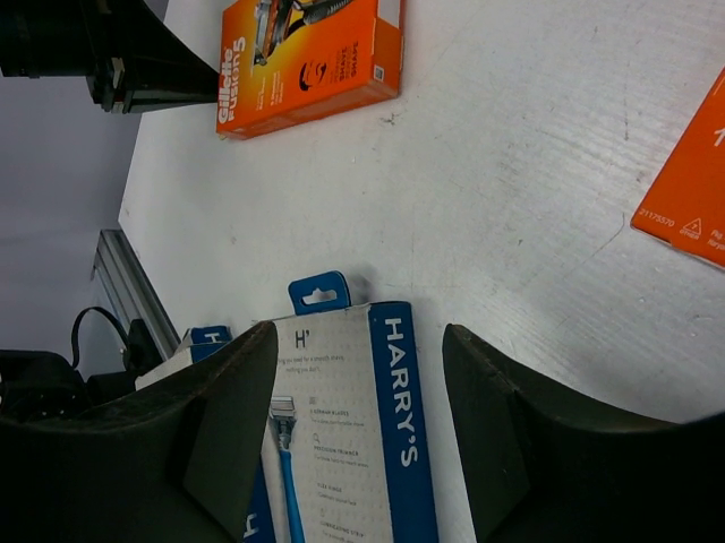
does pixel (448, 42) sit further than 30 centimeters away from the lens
nope
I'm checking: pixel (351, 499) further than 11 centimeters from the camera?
yep
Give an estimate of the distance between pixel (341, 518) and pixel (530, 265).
16.0 centimeters
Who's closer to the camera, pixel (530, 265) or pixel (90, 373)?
pixel (530, 265)
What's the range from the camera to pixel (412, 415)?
22.9 centimeters
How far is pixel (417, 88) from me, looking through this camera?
24.6 centimeters
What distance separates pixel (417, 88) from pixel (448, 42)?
2.8 centimeters
